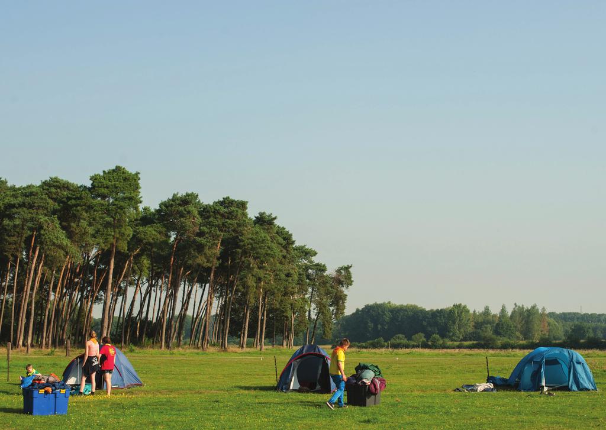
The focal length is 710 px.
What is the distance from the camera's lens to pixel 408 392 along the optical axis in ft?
96.5

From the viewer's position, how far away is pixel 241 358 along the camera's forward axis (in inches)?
2699

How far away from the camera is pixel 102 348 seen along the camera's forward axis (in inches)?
984

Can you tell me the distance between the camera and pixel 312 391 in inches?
1112

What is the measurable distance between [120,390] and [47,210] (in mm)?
41457

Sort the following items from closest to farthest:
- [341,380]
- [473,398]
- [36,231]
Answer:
[341,380] → [473,398] → [36,231]

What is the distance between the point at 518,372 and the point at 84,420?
19131mm

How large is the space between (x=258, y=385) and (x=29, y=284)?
38.8 metres

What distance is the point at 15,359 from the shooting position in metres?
49.9

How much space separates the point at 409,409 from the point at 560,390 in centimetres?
1056

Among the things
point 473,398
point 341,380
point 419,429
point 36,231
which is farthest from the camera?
point 36,231

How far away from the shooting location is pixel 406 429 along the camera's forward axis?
59.1ft

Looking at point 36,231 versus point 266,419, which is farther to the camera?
point 36,231

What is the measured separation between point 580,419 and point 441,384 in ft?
49.1

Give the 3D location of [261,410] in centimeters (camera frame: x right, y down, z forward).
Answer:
(-128, 600, 2170)

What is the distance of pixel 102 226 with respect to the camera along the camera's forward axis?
219 ft

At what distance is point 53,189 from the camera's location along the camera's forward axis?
224 ft

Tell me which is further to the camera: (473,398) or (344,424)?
(473,398)

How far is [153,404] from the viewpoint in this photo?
75.9ft

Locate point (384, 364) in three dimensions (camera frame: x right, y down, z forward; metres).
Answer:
(6.35, 11.68, 55.31)

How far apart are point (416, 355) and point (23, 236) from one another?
4313 centimetres

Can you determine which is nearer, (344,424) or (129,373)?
(344,424)

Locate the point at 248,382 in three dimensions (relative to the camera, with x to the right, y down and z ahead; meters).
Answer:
(-2.64, 8.11, 34.22)
